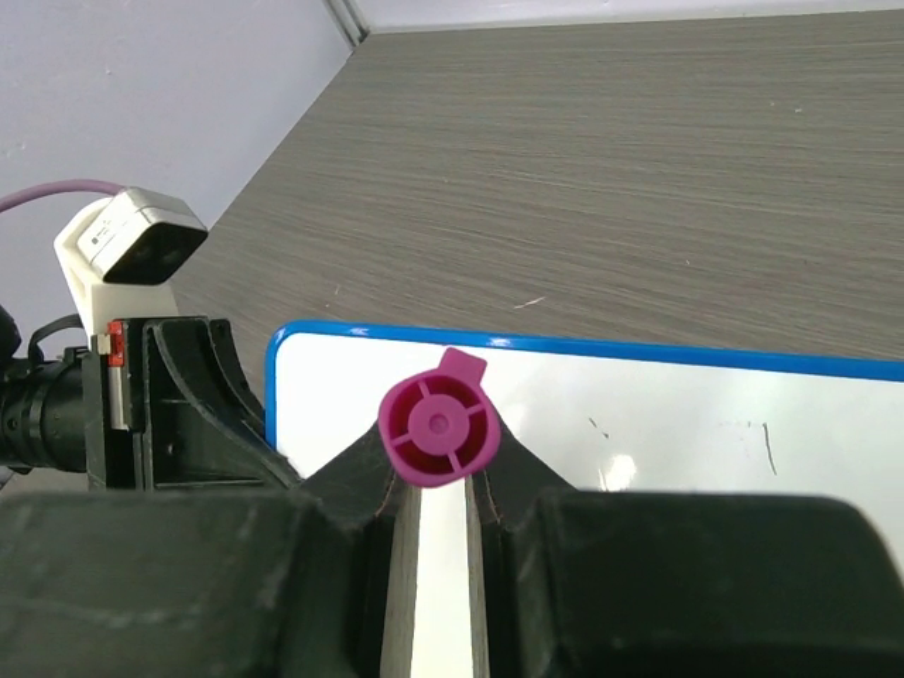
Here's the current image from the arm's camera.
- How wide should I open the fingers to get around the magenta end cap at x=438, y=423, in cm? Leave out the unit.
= 1.7
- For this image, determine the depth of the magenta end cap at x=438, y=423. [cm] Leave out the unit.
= 8.5
